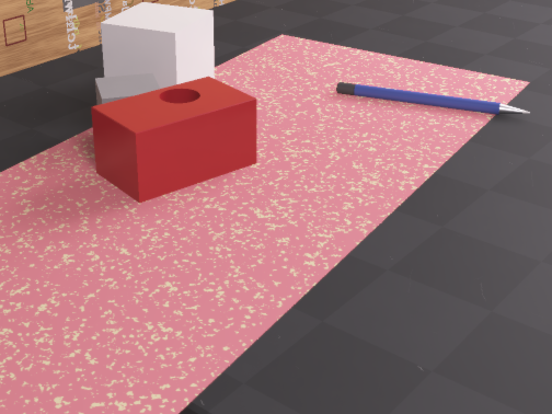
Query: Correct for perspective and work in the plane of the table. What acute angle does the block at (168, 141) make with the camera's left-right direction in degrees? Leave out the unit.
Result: 39
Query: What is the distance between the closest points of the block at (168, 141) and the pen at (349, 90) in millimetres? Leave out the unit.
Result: 125
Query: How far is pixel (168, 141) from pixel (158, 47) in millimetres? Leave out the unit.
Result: 134
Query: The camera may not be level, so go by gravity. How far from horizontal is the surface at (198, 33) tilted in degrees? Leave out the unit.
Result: 90
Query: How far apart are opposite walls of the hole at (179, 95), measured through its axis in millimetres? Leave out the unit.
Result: 26
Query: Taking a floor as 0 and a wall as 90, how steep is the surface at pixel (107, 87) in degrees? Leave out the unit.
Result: 0
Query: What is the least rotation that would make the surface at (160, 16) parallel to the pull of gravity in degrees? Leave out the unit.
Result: 90
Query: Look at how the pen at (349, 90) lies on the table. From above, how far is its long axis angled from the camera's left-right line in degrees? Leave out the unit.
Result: 20
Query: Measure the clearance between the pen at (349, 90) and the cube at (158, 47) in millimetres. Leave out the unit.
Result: 97
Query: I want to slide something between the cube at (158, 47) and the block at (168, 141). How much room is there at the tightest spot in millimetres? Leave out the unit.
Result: 51
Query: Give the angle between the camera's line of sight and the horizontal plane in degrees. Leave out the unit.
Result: 28
